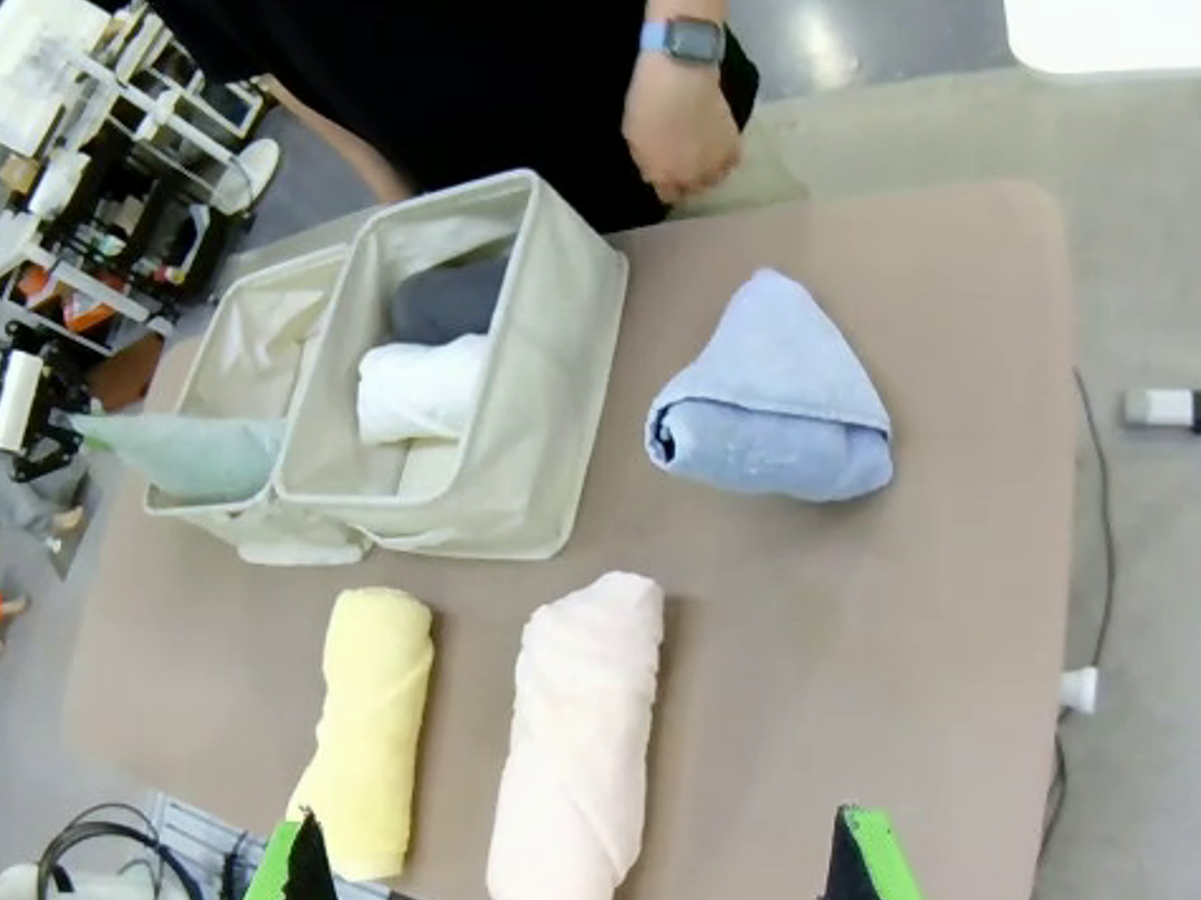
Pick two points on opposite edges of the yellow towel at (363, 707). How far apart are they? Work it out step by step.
True size ≈ 23.0 cm
Endpoints: (342, 875), (378, 589)
Apparent size = √((378 − 342)² + (875 − 589)²) = 288 px
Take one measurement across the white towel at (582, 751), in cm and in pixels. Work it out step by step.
True size ≈ 9.0 cm
Endpoints: (511, 741), (646, 761)
Apparent size = √((646 − 511)² + (761 − 741)²) = 136 px
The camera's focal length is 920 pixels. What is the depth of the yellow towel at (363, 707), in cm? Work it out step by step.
Distance from the camera = focal length × true size / apparent size = 920 × 23.0 / 288 = 73.5 cm
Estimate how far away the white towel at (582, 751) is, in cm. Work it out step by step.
Distance from the camera = focal length × true size / apparent size = 920 × 9.0 / 136 = 60.9 cm
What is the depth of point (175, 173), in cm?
300.9
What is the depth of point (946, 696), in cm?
52.9
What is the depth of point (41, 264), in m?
2.934
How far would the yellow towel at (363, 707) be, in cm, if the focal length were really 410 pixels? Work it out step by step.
Distance from the camera = focal length × true size / apparent size = 410 × 23.0 / 288 = 32.7 cm
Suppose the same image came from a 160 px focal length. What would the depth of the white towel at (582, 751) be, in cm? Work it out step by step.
Distance from the camera = focal length × true size / apparent size = 160 × 9.0 / 136 = 10.6 cm
